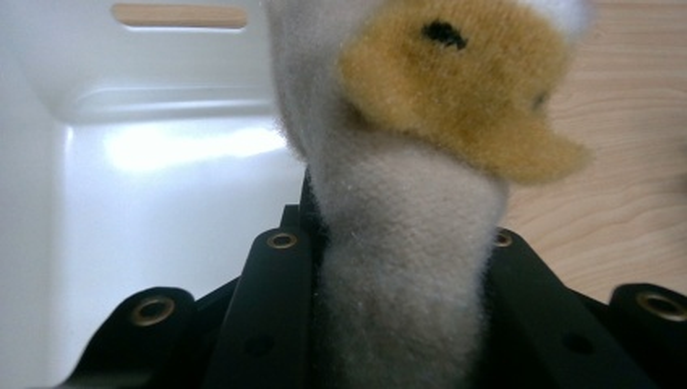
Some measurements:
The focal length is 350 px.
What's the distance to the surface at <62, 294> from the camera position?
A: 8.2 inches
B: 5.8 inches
A
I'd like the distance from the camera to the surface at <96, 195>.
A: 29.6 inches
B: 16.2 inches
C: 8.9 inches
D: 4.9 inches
C
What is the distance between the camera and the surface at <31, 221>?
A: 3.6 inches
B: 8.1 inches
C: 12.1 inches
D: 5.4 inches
B
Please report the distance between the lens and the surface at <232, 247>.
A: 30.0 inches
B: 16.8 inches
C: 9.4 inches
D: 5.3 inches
C
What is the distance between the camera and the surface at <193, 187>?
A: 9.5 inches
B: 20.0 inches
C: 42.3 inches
A
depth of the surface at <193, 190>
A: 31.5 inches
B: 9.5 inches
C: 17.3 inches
B
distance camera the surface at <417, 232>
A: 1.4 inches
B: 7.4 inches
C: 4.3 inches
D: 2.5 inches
D
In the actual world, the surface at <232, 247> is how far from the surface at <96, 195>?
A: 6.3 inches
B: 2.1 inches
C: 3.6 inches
C
